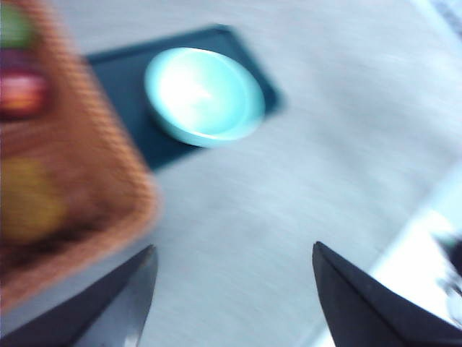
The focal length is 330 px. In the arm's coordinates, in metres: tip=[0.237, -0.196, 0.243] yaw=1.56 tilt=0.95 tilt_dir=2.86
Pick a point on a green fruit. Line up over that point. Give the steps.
Green fruit: at (16, 32)
Spot straight below the gripper: (153, 324)
Error right in the image ≈ -0.164 m
Error up in the image ≈ 0.228 m
Image right, in the arm's axes = (cos(yaw), sin(yaw)) = (cos(1.56), sin(1.56)) = (0.011, 1.000)
Image up, in the arm's axes = (-sin(yaw), cos(yaw)) = (-1.000, 0.011)
Move = error right · image right + error up · image up = -0.164 · (0.011, 1.000) + 0.228 · (-1.000, 0.011) = (-0.230, -0.161) m
Target = tip + move = (0.237, -0.196) + (-0.230, -0.161) = (0.007, -0.357) m
Length of the move = √((-0.230)² + (-0.161)²) = 0.281 m
Lined up before moving (within 0.02 m)? 0.281 ≥ 0.02, so no
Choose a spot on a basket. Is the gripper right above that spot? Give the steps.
Basket: at (79, 139)
Spot straight below the gripper: (153, 324)
Error right in the image ≈ -0.096 m
Error up in the image ≈ 0.154 m
Image right, in the arm's axes = (cos(yaw), sin(yaw)) = (cos(1.56), sin(1.56)) = (0.011, 1.000)
Image up, in the arm's axes = (-sin(yaw), cos(yaw)) = (-1.000, 0.011)
Move = error right · image right + error up · image up = -0.096 · (0.011, 1.000) + 0.154 · (-1.000, 0.011) = (-0.155, -0.094) m
Target = tip + move = (0.237, -0.196) + (-0.155, -0.094) = (0.082, -0.290) m
Length of the move = √((-0.155)² + (-0.094)²) = 0.181 m
Lined up (within 0.02 m)? 0.181 ≥ 0.02, so no
